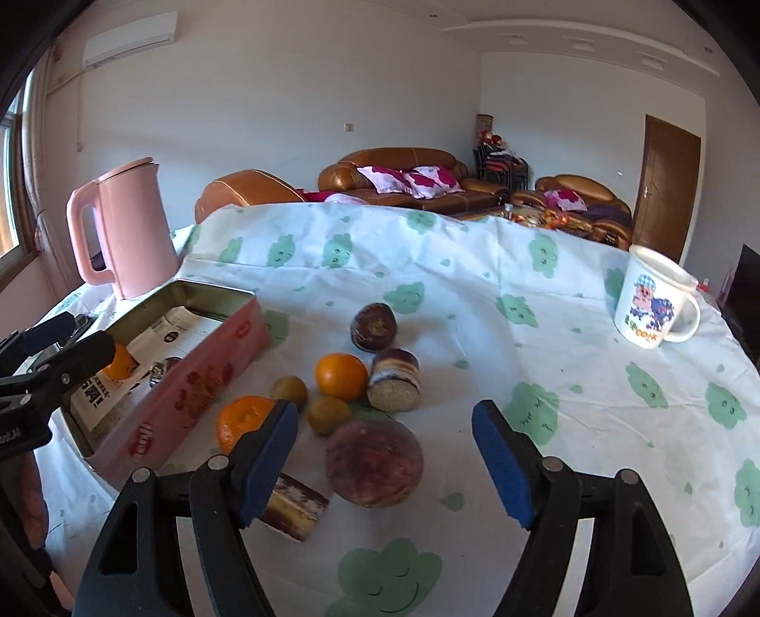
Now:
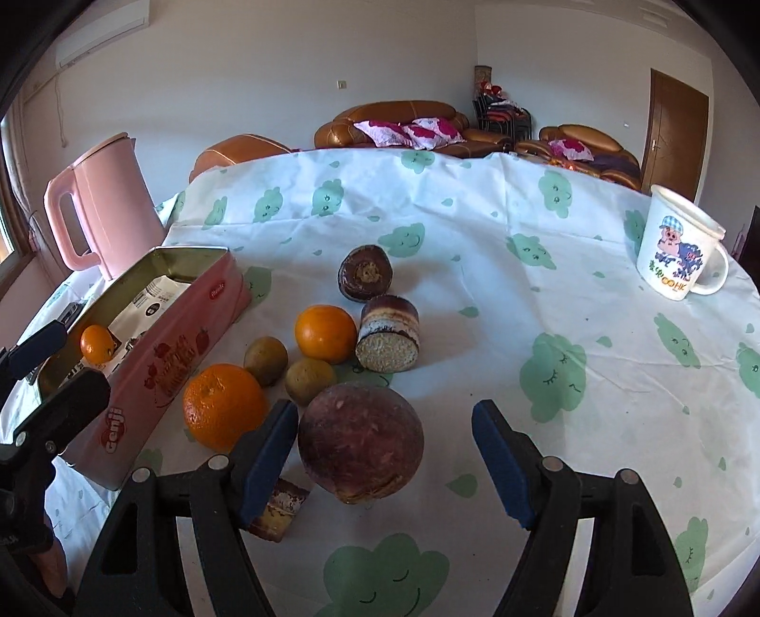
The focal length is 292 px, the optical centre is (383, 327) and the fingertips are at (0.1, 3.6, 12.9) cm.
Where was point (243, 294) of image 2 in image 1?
[264, 335]
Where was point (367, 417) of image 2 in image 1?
[384, 441]
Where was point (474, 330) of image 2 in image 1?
[465, 379]
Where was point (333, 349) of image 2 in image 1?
[348, 390]
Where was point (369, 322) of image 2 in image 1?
[380, 370]
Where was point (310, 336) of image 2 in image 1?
[331, 378]
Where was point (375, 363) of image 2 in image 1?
[383, 403]
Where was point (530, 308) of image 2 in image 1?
[513, 361]
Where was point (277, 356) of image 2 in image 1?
[299, 392]
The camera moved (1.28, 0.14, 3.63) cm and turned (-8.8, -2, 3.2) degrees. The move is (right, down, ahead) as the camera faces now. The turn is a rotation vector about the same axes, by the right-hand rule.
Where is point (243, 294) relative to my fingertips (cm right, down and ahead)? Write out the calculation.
In image 1: (264, 335)
Lens distortion: too large to triangulate
Depth ~ 21.1 cm
Right of the camera ~ -11.1 cm
Down from the camera ~ -2.6 cm
From the fingertips = (right, down, depth) - fingertips = (-11.1, -2.6, 21.1) - (0.1, 3.6, 12.9) = (-11.2, -6.2, 8.2) cm
Between the fingers? no
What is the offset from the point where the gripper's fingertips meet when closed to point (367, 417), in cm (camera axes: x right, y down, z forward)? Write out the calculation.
In image 1: (384, 441)
Lens distortion: small
With the camera's turn undone = (384, 441) rotated by (8.8, 2, -3.2) degrees = (399, 391)
Disparity in x = 399 - 367 = 32 px
Pixels from centre = 399 - 383 = 16 px
Depth = (focal length * move right - pixels from centre * move ahead) / disparity = (292 * 1.28 - 16 * 3.63) / 32 = (373.76 - 58.08) / 32 = 315.68 / 32 = 9.9 cm
Right of the camera ~ -0.6 cm
Down from the camera ~ 3.2 cm
From the fingertips = (right, down, depth) - fingertips = (-0.6, 3.2, 9.9) - (0.1, 3.6, 12.9) = (-0.7, -0.4, -3.0) cm
Between the fingers? maybe
